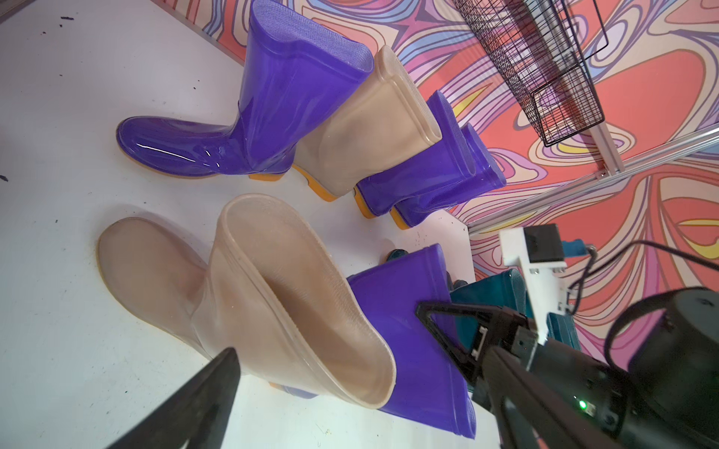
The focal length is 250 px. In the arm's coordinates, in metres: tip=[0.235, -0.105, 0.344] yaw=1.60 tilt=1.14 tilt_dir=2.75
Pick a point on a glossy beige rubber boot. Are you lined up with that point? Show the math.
Glossy beige rubber boot: pixel (270, 301)
Spot straight below the gripper: (184, 368)
Offset right in the picture ≈ -0.012 m, after correcting for the viewing angle (in raw pixels, the point is right of the landing spot)
Offset up in the picture ≈ 0.030 m
Picture right, in the arm's axes = (cos(yaw), sin(yaw)) = (cos(1.60), sin(1.60)) = (-0.029, 1.000)
Picture up, in the arm's axes = (-sin(yaw), cos(yaw)) = (-1.000, -0.029)
Move = offset right × picture right + offset up × picture up = -0.012 × (-0.029, 1.000) + 0.030 × (-1.000, -0.029) = (-0.030, -0.013) m
Target = tip + move = (0.235, -0.105) + (-0.030, -0.013) = (0.205, -0.118) m
Length of the move = √((-0.030)² + (-0.013)²) = 0.033 m
Lined up (within 0.02 m)? 0.033 ≥ 0.02, so no
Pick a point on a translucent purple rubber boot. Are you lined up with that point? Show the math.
Translucent purple rubber boot: pixel (430, 399)
Spot straight below the gripper: (184, 368)
Offset right in the picture ≈ 0.212 m
Offset up in the picture ≈ -0.030 m
Picture right, in the arm's axes = (cos(yaw), sin(yaw)) = (cos(1.60), sin(1.60)) = (-0.029, 1.000)
Picture up, in the arm's axes = (-sin(yaw), cos(yaw)) = (-1.000, -0.029)
Move = offset right × picture right + offset up × picture up = 0.212 × (-0.029, 1.000) + (-0.030) × (-1.000, -0.029) = (0.024, 0.213) m
Target = tip + move = (0.235, -0.105) + (0.024, 0.213) = (0.259, 0.108) m
Length of the move = √(0.024² + 0.213²) = 0.214 m
Lined up (within 0.02 m)? 0.214 ≥ 0.02, so no
